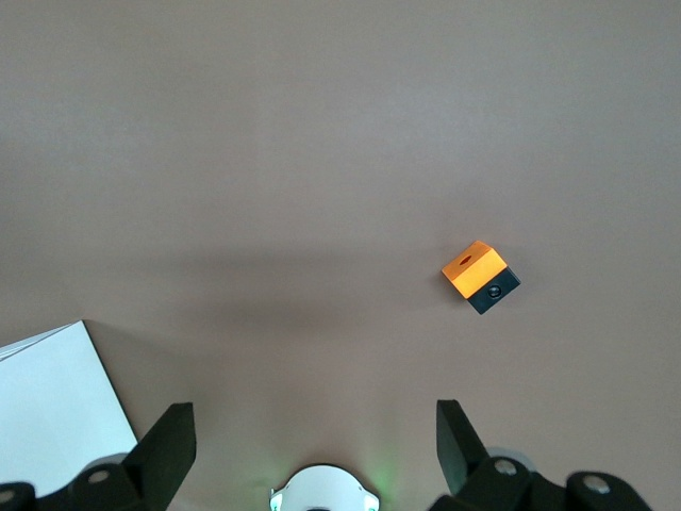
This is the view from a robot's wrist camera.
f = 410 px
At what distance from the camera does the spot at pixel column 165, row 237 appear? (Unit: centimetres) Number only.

64.2

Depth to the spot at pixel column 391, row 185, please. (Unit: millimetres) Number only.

611

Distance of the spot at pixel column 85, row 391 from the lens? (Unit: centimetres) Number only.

62.6

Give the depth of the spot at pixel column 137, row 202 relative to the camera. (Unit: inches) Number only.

24.9

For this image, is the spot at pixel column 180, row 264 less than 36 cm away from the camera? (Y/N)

N

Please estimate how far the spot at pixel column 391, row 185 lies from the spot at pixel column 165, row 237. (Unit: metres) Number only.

0.358

